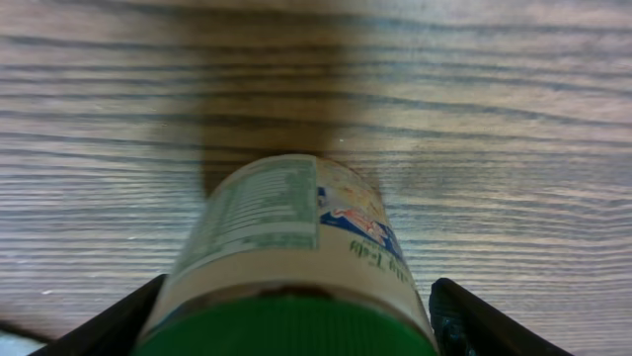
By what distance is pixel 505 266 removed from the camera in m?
0.134

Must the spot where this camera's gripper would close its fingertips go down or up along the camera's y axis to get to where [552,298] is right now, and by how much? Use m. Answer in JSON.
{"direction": "down", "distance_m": 0.020}

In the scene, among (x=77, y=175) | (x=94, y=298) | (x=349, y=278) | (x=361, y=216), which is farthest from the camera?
(x=94, y=298)

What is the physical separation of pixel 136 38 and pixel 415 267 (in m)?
0.128

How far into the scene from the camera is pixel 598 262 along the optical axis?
0.134m

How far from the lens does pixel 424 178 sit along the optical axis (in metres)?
0.114

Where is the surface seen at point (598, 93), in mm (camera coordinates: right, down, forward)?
(91, -27, 101)

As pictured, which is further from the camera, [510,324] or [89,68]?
[89,68]

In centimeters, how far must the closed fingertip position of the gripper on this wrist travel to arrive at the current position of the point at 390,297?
3.6

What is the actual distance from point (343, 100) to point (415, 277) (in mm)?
83

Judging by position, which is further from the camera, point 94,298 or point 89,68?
point 94,298

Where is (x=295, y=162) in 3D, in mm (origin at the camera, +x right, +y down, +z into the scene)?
(-6, -4, 103)

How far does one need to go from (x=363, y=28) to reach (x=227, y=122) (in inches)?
1.97

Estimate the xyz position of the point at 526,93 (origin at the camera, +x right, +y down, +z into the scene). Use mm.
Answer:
(68, -26, 101)

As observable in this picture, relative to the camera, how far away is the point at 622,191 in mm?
118

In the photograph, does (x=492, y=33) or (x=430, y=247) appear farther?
(x=430, y=247)

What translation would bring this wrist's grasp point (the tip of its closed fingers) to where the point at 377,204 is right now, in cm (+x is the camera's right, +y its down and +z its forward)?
(2.1, -2.6, 1.1)

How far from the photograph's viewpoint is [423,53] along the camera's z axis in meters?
0.095

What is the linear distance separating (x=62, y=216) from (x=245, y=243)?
0.091 meters

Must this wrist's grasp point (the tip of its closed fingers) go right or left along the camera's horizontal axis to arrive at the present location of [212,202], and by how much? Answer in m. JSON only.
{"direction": "left", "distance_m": 0.032}

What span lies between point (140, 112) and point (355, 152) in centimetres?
7.0

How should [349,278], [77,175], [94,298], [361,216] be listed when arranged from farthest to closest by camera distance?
1. [94,298]
2. [77,175]
3. [361,216]
4. [349,278]

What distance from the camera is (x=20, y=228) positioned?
119mm

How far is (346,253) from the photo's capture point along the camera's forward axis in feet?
0.224

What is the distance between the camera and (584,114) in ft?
0.342

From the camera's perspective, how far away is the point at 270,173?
0.097 m

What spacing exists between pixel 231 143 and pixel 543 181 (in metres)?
0.112
